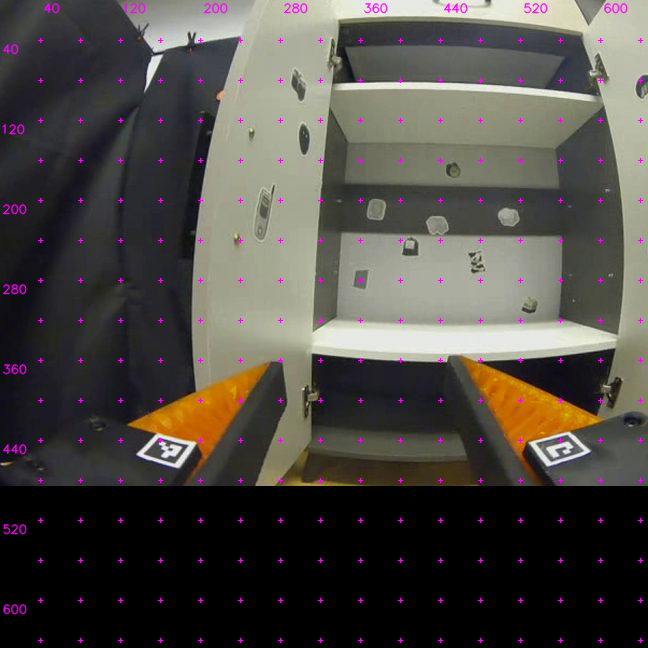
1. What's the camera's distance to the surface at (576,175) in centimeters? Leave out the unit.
51.0
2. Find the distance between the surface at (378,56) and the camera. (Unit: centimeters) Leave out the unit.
60.5
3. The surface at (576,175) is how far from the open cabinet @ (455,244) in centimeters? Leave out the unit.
29.8
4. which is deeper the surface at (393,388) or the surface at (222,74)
surface at (222,74)
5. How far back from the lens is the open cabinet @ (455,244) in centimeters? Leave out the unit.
67.2
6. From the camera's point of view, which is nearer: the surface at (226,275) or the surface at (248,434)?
surface at (248,434)
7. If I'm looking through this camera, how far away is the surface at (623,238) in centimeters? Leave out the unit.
35.8
